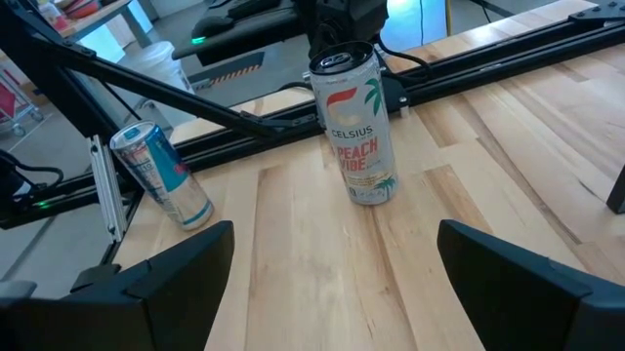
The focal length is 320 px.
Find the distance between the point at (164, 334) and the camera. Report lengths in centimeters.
~6.6 centimeters

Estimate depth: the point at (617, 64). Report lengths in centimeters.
~38.1 centimeters

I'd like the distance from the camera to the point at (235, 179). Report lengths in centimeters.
~44.7 centimeters

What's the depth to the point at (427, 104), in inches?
~17.3 inches

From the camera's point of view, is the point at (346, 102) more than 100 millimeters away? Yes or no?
yes

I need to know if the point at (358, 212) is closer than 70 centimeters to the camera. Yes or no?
yes

